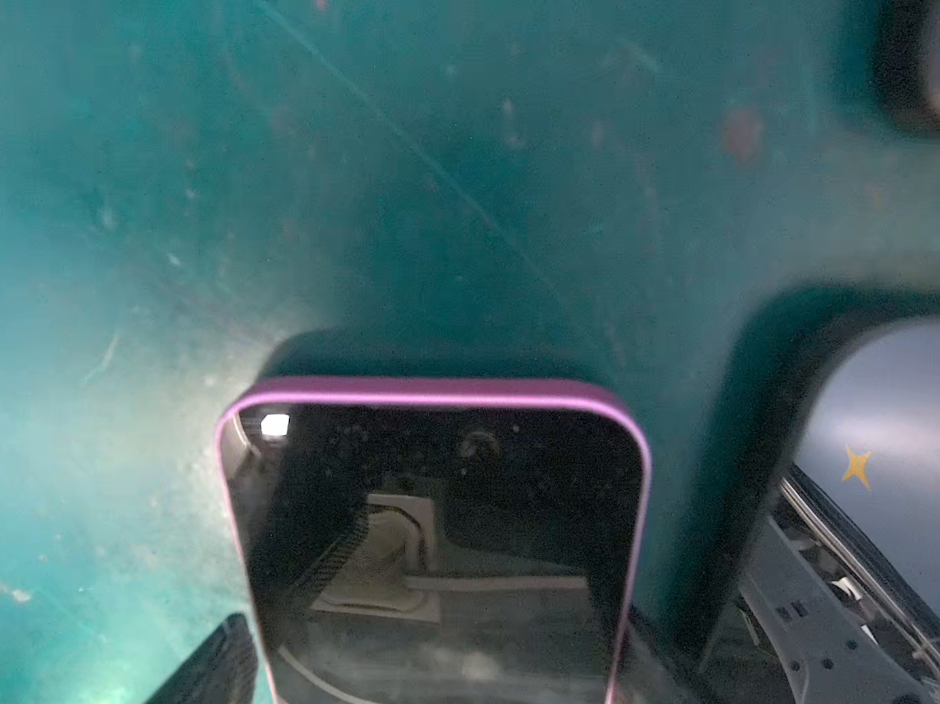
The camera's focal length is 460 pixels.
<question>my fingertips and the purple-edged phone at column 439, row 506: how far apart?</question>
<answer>That's about 3.4cm.</answer>
